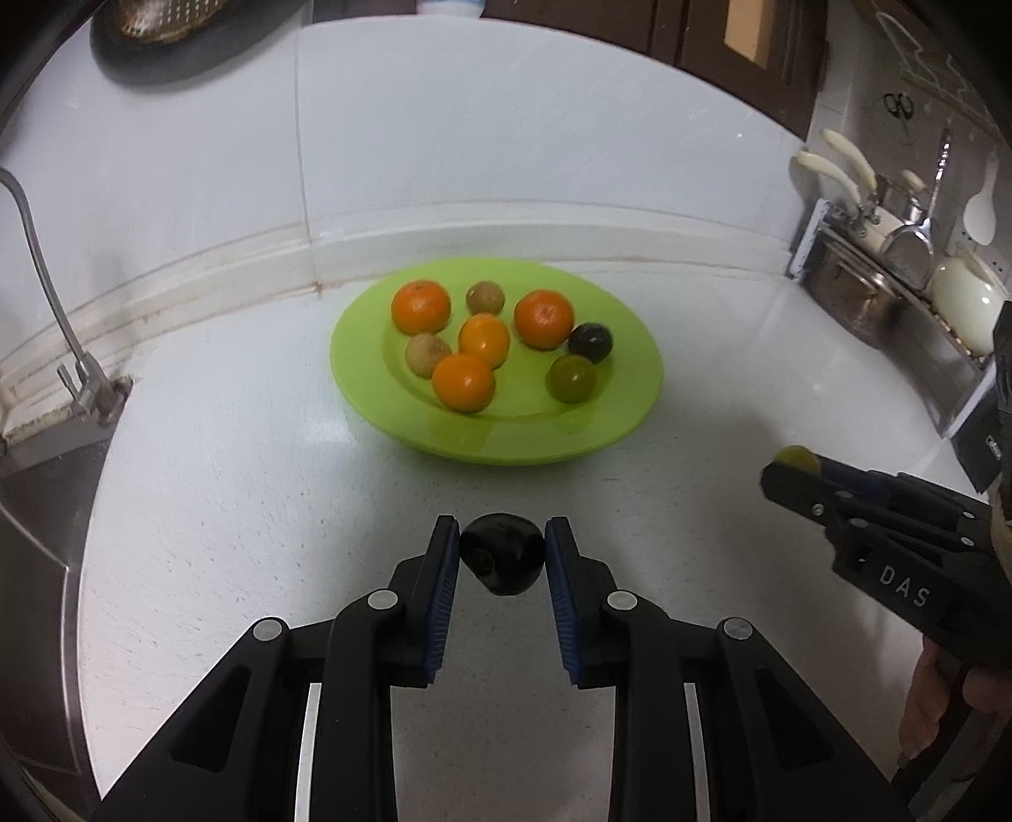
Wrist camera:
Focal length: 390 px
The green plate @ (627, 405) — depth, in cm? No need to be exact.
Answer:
22 cm
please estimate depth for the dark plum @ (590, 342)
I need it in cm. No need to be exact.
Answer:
24 cm
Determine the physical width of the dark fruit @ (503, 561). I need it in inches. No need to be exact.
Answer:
1 in
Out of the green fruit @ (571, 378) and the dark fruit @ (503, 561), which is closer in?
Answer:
The dark fruit
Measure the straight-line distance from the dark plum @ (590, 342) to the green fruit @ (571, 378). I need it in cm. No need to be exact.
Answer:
4 cm
